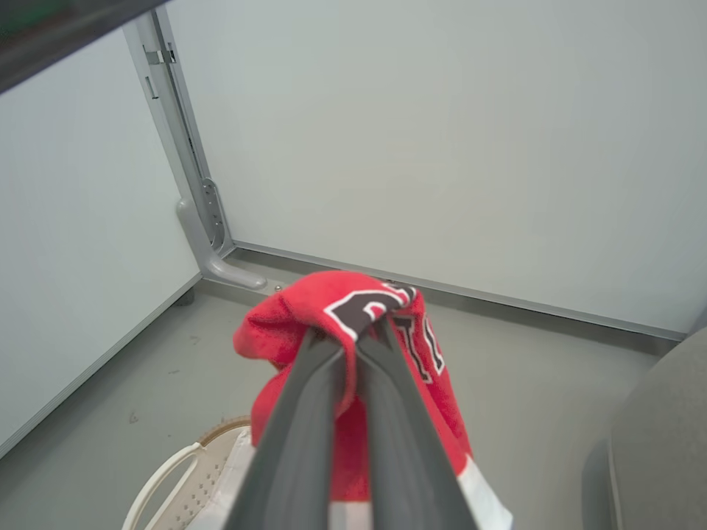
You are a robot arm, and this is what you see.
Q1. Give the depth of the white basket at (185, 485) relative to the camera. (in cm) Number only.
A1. 39.0

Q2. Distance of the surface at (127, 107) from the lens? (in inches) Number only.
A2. 21.7

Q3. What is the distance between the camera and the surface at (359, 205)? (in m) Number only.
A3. 0.698

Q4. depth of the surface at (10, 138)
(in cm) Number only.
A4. 41.7

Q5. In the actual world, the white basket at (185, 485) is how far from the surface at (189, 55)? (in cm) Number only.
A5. 68.9

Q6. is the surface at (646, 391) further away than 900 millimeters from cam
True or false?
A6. False

